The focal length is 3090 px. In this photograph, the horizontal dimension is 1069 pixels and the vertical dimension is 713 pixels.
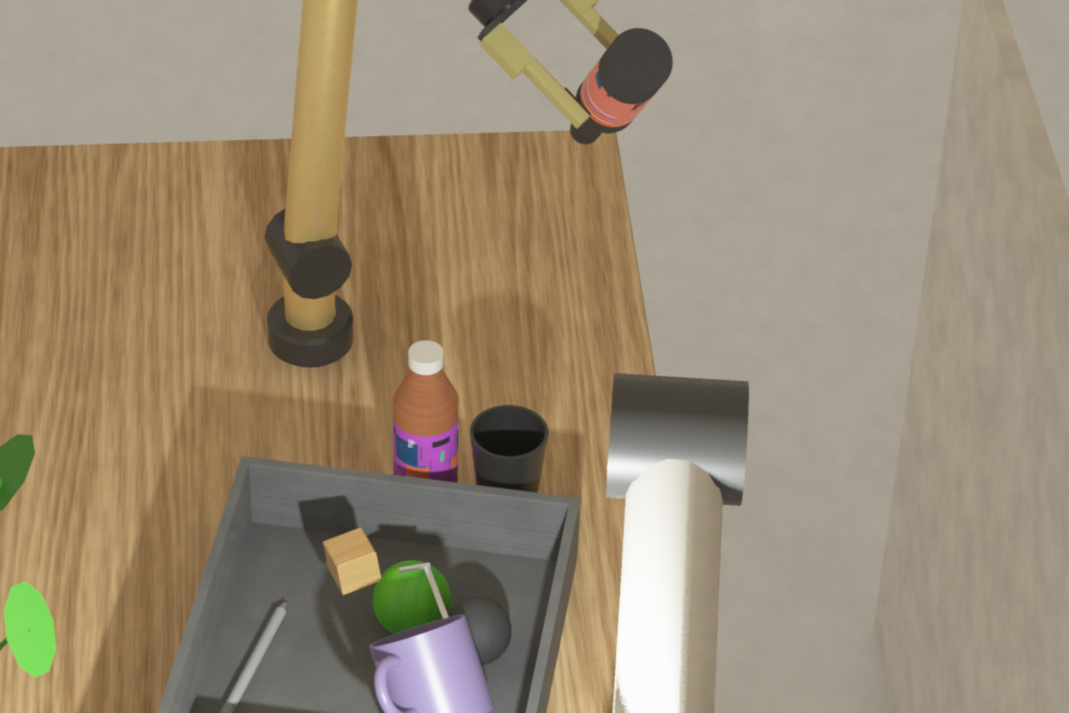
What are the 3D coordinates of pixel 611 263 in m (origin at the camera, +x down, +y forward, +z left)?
(-0.091, 3.031, -0.076)

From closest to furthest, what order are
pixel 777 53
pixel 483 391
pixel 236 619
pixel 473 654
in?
pixel 473 654, pixel 236 619, pixel 483 391, pixel 777 53

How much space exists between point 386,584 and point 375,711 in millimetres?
109

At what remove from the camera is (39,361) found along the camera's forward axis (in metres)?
2.902

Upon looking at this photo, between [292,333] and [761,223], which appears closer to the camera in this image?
[292,333]

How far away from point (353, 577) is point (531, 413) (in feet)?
0.758

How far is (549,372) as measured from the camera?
2909mm

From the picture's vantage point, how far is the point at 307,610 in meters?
2.668

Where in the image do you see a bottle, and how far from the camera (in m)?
(426, 418), 2.668 m

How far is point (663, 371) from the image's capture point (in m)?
4.085

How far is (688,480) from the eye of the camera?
6.928 ft

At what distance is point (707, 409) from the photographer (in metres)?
2.122

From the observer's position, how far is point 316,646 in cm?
263.7

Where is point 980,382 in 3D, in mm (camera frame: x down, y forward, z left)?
(27, 3113, -450)

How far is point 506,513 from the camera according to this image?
269.0 cm

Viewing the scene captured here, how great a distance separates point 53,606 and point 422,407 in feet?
1.189

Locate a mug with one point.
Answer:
[431,670]

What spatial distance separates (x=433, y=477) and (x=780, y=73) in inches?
78.50

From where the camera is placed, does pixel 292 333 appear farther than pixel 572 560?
Yes
